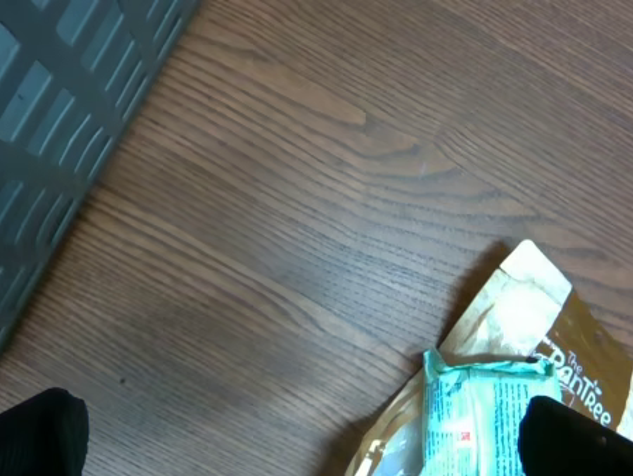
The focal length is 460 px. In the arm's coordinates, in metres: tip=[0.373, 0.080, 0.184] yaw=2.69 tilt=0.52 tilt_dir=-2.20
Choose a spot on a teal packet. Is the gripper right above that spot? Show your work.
Teal packet: at (477, 395)
Going straight down, the gripper lands at: (267, 324)
Error right in the image ≈ 0.114 m
Error up in the image ≈ -0.034 m
Image right, in the arm's axes = (cos(yaw), sin(yaw)) = (cos(2.69), sin(2.69)) = (-0.900, 0.436)
Image up, in the arm's axes = (-sin(yaw), cos(yaw)) = (-0.436, -0.900)
Move = error right * image right + error up * image up = 0.114 * (-0.900, 0.436) + (-0.034) * (-0.436, -0.900) = (-0.088, 0.080) m
New position = tip + move = (0.373, 0.080) + (-0.088, 0.080) = (0.285, 0.160) m
Distance to move = sqrt((-0.088)^2 + 0.080^2) = 0.119 m
Lined up (within 0.02 m)? 0.119 >= 0.02, so no
